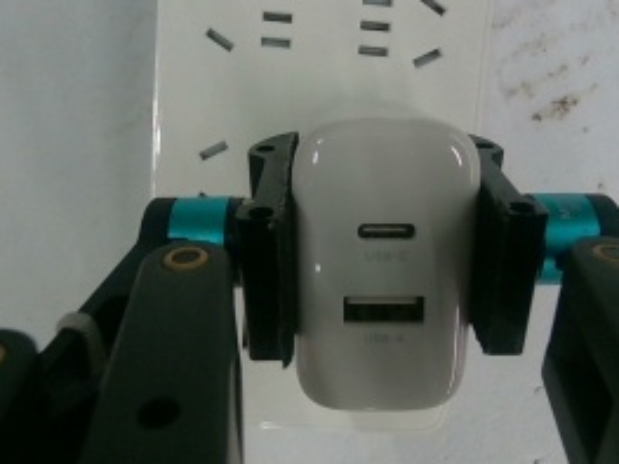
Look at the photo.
the white charger size along longest axis: 5.8 cm
true width of the white charger: 3.2 cm
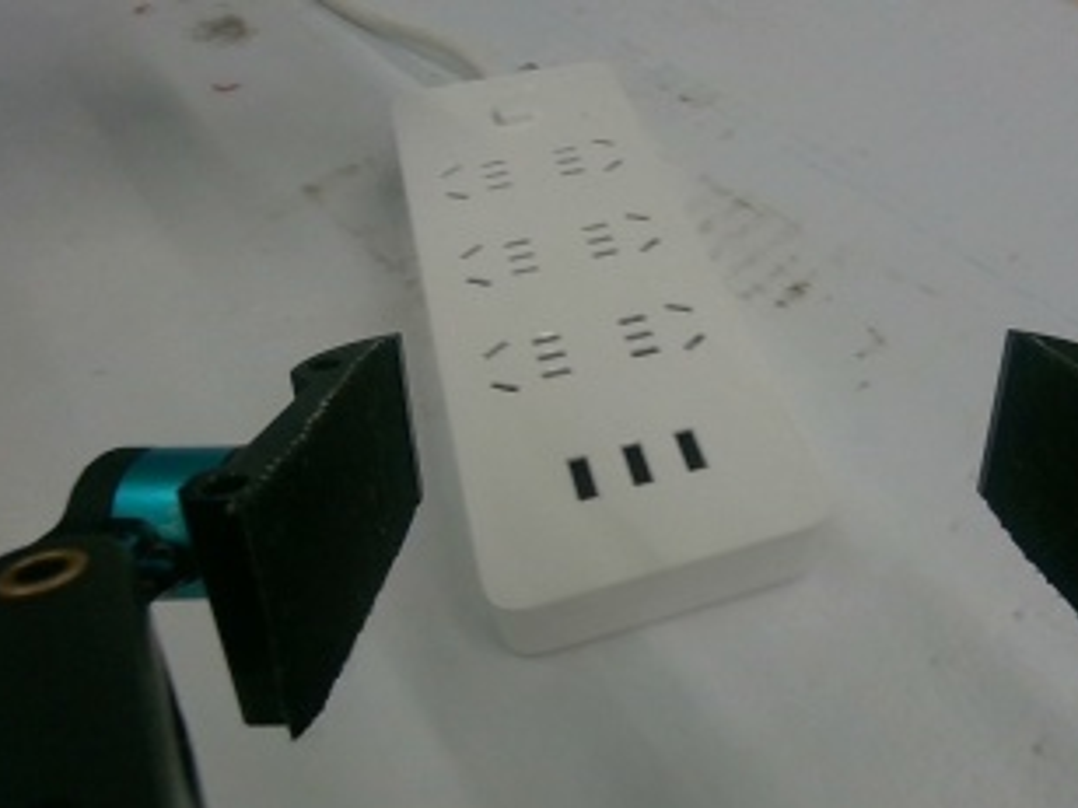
true width of the white power strip: 8.4 cm
